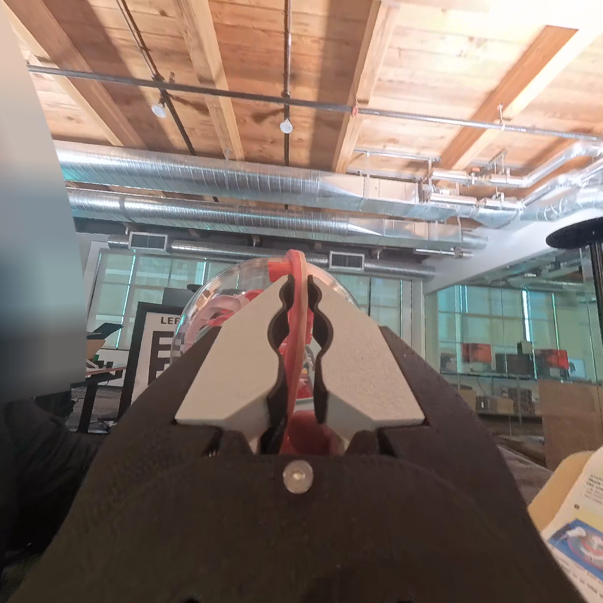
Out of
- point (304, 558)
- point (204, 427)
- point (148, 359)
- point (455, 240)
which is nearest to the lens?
point (304, 558)

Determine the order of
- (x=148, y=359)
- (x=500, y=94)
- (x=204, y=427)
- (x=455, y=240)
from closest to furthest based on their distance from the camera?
(x=204, y=427)
(x=148, y=359)
(x=500, y=94)
(x=455, y=240)

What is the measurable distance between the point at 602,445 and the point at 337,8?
166.38 inches

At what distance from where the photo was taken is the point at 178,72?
2.305 meters

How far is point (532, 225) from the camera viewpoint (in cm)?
308.9

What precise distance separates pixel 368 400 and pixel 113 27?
3304 mm

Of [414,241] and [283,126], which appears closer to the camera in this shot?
[283,126]

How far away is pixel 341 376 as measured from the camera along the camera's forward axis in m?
0.075

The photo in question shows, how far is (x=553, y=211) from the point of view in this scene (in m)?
2.618

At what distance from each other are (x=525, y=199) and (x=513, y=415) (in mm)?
4042

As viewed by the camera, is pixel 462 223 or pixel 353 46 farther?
pixel 462 223

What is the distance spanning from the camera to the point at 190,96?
2.520m

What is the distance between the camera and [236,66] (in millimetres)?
2208

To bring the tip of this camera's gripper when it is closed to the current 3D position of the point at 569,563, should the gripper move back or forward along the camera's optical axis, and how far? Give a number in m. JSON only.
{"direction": "forward", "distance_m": 0.180}

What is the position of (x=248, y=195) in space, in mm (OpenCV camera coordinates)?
(-635, -1275, 3034)

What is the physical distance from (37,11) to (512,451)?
20.686 feet

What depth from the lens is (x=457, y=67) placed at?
6.818 ft

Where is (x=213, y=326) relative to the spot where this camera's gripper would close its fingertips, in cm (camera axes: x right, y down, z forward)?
(-5.9, 3.1, 1.6)

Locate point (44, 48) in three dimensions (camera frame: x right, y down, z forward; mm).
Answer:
(-1994, -1960, 1960)

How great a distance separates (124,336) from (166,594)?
5.855 meters

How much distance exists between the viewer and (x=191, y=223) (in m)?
3.642

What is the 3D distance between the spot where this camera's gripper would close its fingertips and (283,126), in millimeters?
2918

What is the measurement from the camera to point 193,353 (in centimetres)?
8.3

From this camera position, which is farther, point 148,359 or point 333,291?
point 148,359

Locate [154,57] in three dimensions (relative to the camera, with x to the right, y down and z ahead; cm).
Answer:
(-127.8, -213.0, 220.7)

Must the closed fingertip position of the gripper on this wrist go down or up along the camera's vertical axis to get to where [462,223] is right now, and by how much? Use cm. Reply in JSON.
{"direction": "up", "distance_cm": 121.9}

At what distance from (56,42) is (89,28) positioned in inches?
11.25
